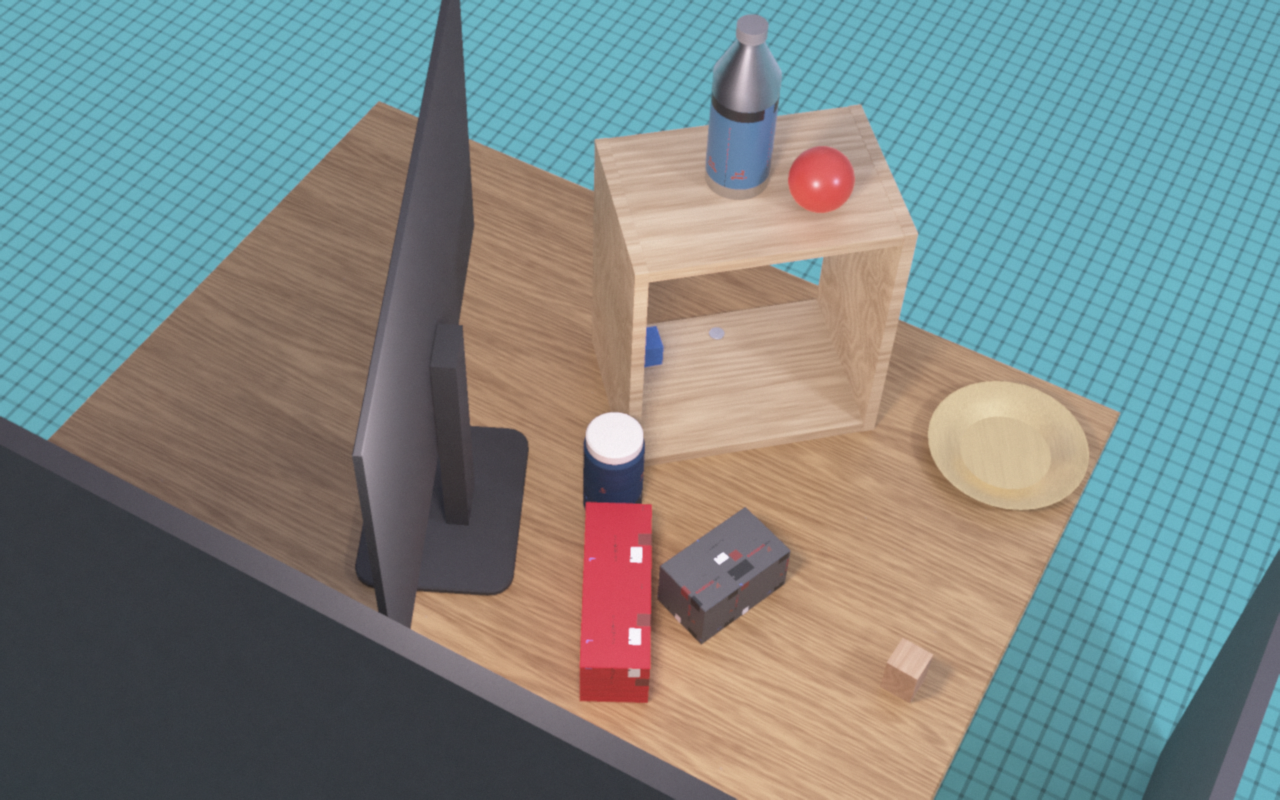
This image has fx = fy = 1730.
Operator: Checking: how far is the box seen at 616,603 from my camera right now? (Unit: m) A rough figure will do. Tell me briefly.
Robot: Looking through the camera, the box seen at 616,603 is about 1.8 m away.
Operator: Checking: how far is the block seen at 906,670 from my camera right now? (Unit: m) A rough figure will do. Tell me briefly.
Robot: Looking through the camera, the block seen at 906,670 is about 1.7 m away.
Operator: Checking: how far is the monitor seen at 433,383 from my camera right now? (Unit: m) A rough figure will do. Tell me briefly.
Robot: Looking through the camera, the monitor seen at 433,383 is about 1.7 m away.
